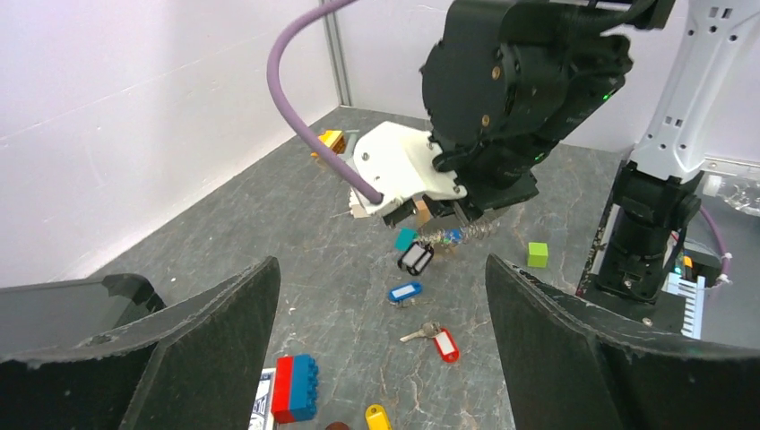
Would a small rightward shift of the gripper, as seen by the wrist camera, take it away from or toward the red tag seen at [444, 340]? Answer in JSON.

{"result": "toward"}

Seen from the wrist camera, if the red tag seen at [444, 340] were carried over to a box held by the gripper, which way would the red tag seen at [444, 340] move, left or right? Answer in JSON.

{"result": "left"}

